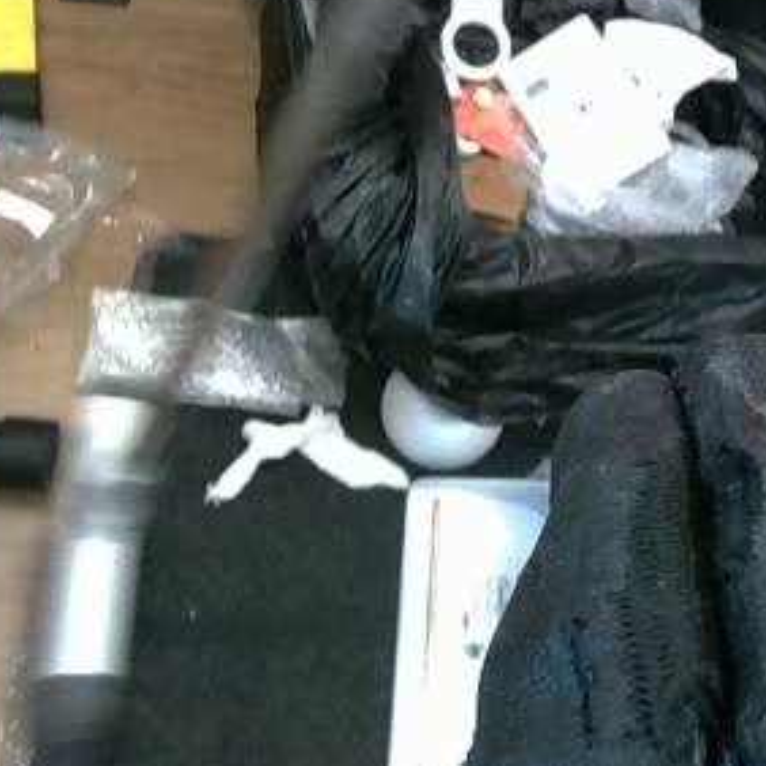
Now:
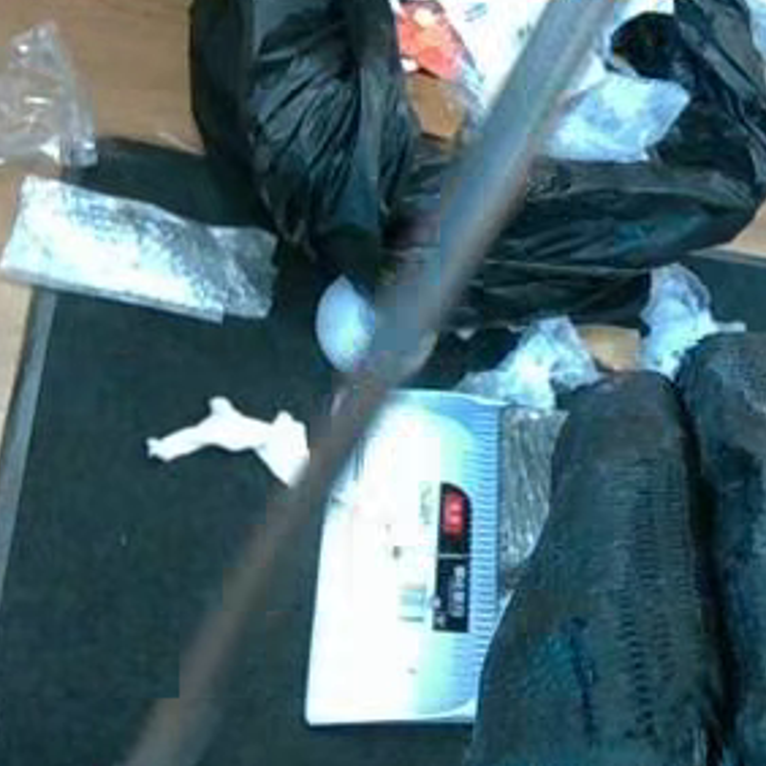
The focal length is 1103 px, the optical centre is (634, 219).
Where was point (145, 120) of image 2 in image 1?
[215, 215]
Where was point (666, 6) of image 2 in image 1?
[730, 73]
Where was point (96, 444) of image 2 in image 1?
[168, 545]
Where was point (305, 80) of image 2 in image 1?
[360, 175]
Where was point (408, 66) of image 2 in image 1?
[470, 149]
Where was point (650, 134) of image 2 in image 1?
[720, 203]
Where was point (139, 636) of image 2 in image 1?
[213, 747]
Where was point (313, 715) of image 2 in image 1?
out of view
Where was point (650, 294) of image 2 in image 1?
hidden
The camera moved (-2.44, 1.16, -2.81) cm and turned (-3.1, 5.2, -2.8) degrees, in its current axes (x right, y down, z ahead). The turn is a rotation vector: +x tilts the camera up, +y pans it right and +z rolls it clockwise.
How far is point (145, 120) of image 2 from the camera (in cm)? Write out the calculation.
Same point in image 1: (215, 215)
Lens distortion: small
With the camera's turn undone = (215, 215) rotated by (3.1, -5.2, 2.8) degrees = (97, 130)
Shift in x = 97 - 145 = -48 px
Pixels from centre = 97 - 634 = -537 px
Depth = (focal length × move right - pixels from centre × move ahead) / shift = (1103 × (-2.44) - (-537) × (-2.81)) / (-48) = (-2691.32 - 1508.97) / (-48) = -4200.29 / (-48) = 87.5 cm
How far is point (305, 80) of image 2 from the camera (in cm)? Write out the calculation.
Same point in image 1: (360, 175)
Lens distortion: small
With the camera's turn undone = (360, 175) rotated by (3.1, -5.2, 2.8) degrees = (254, 97)
Shift in x = 254 - 305 = -51 px
Pixels from centre = 254 - 634 = -380 px
Depth = (focal length × move right - pixels from centre × move ahead) / shift = (1103 × (-2.44) - (-380) × (-2.81)) / (-51) = (-2691.32 - 1067.8) / (-51) = -3759.12 / (-51) = 73.7 cm
